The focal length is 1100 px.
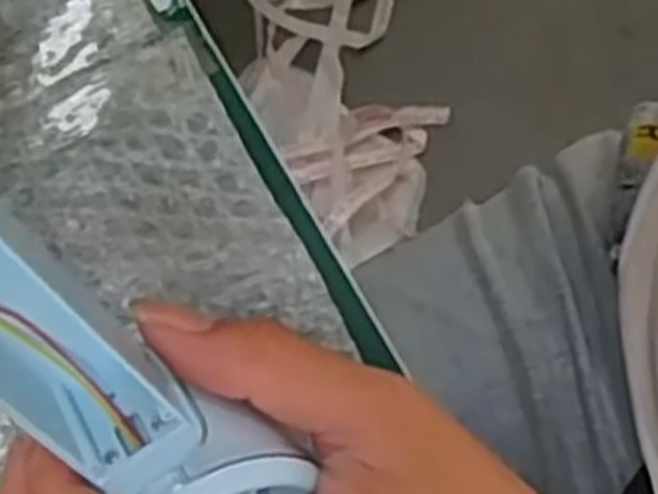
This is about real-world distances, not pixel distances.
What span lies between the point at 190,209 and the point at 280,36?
2.786 ft

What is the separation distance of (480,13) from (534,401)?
0.78 metres

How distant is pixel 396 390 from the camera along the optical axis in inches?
9.84

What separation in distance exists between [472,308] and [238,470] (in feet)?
0.85

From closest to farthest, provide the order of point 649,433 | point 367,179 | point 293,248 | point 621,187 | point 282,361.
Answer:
1. point 282,361
2. point 293,248
3. point 649,433
4. point 621,187
5. point 367,179

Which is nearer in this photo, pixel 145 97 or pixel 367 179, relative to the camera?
pixel 145 97

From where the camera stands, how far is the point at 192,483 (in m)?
0.23

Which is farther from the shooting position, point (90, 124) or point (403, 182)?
point (403, 182)

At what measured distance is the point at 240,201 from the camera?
1.060 ft

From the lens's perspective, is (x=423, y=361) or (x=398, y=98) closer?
(x=423, y=361)

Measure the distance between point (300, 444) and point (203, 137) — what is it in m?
0.12

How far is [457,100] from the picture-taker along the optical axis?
1.14 m

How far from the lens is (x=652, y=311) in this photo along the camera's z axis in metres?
0.40

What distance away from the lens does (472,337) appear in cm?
47.7

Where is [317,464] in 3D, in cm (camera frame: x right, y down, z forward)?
(-0.2, 4.9, 25.0)

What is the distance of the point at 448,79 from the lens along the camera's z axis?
1150 mm

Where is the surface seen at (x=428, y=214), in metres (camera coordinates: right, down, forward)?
(0.095, -0.030, 1.088)

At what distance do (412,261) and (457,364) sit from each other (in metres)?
0.06

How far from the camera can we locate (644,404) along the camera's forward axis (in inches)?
16.15

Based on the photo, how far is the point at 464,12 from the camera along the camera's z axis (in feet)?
3.88

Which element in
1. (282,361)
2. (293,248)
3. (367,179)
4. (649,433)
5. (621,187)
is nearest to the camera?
(282,361)

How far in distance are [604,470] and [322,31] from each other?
770 millimetres

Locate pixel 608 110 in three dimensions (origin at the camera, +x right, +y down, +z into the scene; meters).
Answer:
(0.276, -0.134, 1.148)
